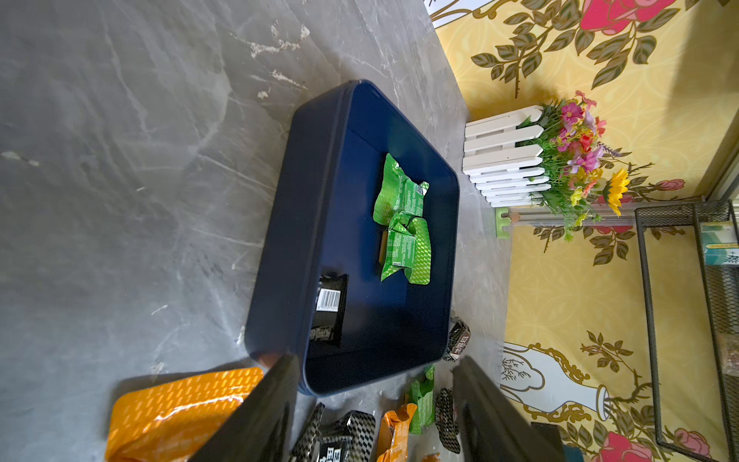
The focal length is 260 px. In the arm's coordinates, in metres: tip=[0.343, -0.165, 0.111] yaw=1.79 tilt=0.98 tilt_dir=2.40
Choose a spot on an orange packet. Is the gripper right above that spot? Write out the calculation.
Orange packet: at (165, 419)
Going straight down, the gripper lands at: (239, 313)
Error right in the image ≈ -0.037 m
Error up in the image ≈ -0.042 m
Image right, in the arm's axes = (cos(yaw), sin(yaw)) = (cos(1.79), sin(1.79)) = (-0.217, 0.976)
Image up, in the arm's axes = (-sin(yaw), cos(yaw)) = (-0.976, -0.217)
Move = error right · image right + error up · image up = -0.037 · (-0.217, 0.976) + (-0.042) · (-0.976, -0.217) = (0.049, -0.027) m
Goal = tip + move = (0.343, -0.165) + (0.049, -0.027) = (0.392, -0.192) m
Length of the move = √(0.049² + (-0.027)²) = 0.056 m
Lined up (within 0.02 m)? 0.056 ≥ 0.02, so no
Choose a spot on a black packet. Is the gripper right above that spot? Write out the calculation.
Black packet: at (332, 284)
Going straight down, the gripper lands at: (239, 313)
Error right in the image ≈ 0.063 m
Error up in the image ≈ 0.010 m
Image right, in the arm's axes = (cos(yaw), sin(yaw)) = (cos(1.79), sin(1.79)) = (-0.217, 0.976)
Image up, in the arm's axes = (-sin(yaw), cos(yaw)) = (-0.976, -0.217)
Move = error right · image right + error up · image up = 0.063 · (-0.217, 0.976) + 0.010 · (-0.976, -0.217) = (-0.023, 0.059) m
Goal = tip + move = (0.343, -0.165) + (-0.023, 0.059) = (0.320, -0.106) m
Length of the move = √((-0.023)² + 0.059²) = 0.063 m
Lined up (within 0.02 m)? 0.063 ≥ 0.02, so no
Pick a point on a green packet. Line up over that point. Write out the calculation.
Green packet: at (401, 195)
Going straight down, the gripper lands at: (239, 313)
Error right in the image ≈ 0.162 m
Error up in the image ≈ 0.086 m
Image right, in the arm's axes = (cos(yaw), sin(yaw)) = (cos(1.79), sin(1.79)) = (-0.217, 0.976)
Image up, in the arm's axes = (-sin(yaw), cos(yaw)) = (-0.976, -0.217)
Move = error right · image right + error up · image up = 0.162 · (-0.217, 0.976) + 0.086 · (-0.976, -0.217) = (-0.119, 0.139) m
Goal = tip + move = (0.343, -0.165) + (-0.119, 0.139) = (0.224, -0.026) m
Length of the move = √((-0.119)² + 0.139²) = 0.183 m
Lined up before the move (within 0.02 m)? 0.183 ≥ 0.02, so no
